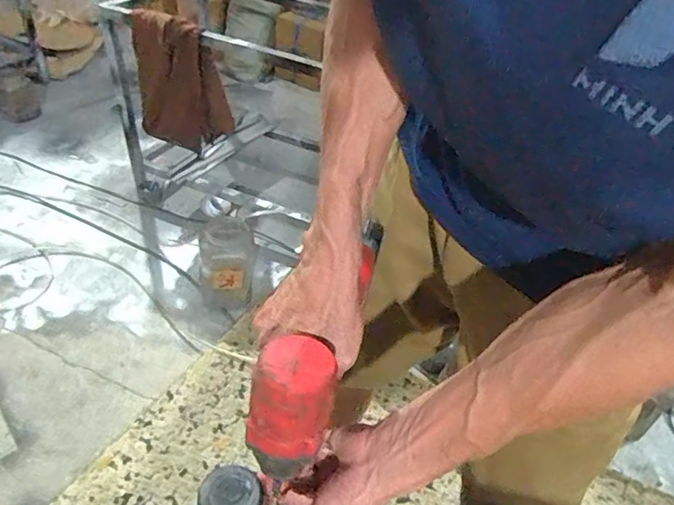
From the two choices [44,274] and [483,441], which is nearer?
[483,441]

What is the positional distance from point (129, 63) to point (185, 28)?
346 mm

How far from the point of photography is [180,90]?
4.929 feet

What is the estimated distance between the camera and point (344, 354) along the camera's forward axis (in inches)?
16.59

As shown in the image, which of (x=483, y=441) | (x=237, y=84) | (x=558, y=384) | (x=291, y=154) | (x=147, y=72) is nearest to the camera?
(x=558, y=384)

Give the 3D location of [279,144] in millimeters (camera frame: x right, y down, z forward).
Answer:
(-233, -433, 2246)

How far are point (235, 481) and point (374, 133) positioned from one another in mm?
294

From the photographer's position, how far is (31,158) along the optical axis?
2102mm

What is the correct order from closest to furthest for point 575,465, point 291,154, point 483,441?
point 483,441 < point 575,465 < point 291,154

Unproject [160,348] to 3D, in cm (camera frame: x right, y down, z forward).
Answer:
(-45.6, 25.5, 140.3)

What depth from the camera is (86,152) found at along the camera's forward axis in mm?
2115

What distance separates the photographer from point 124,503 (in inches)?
42.25

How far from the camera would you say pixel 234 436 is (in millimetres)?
1212

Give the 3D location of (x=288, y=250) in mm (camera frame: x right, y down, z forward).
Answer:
(-157, -1, 1784)

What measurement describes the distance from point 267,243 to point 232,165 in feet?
1.722

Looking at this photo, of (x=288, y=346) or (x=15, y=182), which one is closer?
(x=288, y=346)

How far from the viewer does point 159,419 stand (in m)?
1.229

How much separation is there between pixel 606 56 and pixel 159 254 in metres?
1.678

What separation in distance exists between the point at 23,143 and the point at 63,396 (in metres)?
1.285

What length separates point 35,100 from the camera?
2.313 metres

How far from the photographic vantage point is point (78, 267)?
1609 millimetres

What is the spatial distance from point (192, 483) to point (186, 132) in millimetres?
935

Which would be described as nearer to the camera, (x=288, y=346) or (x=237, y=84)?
(x=288, y=346)
